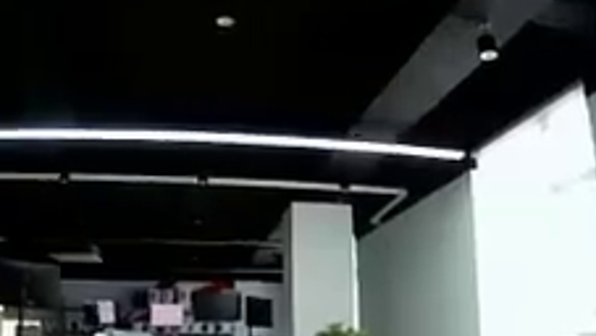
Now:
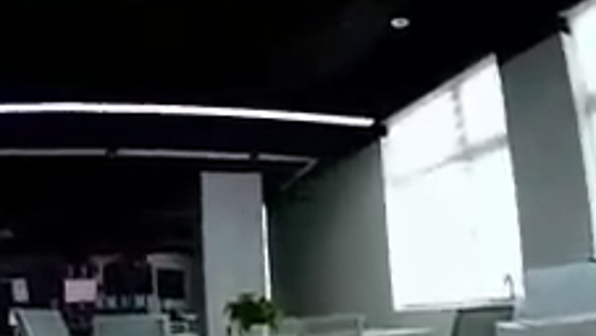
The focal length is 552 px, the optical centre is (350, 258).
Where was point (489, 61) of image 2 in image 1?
[577, 93]
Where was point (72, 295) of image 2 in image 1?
[158, 318]
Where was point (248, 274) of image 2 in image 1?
[336, 304]
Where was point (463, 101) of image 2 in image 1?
[551, 133]
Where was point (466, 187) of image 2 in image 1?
[555, 220]
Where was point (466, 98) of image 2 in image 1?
[554, 130]
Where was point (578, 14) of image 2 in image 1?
out of view
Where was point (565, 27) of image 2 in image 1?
out of view
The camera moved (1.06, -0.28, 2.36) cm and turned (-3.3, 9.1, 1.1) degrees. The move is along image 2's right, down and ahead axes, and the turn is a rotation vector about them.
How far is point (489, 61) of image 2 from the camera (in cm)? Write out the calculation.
Match in image 1: (577, 93)
Lens distortion: too large to triangulate
Estimated depth: about 391.2 cm
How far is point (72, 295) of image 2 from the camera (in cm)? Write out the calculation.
Match in image 1: (158, 318)
Lens distortion: too large to triangulate
Estimated depth: about 523.0 cm
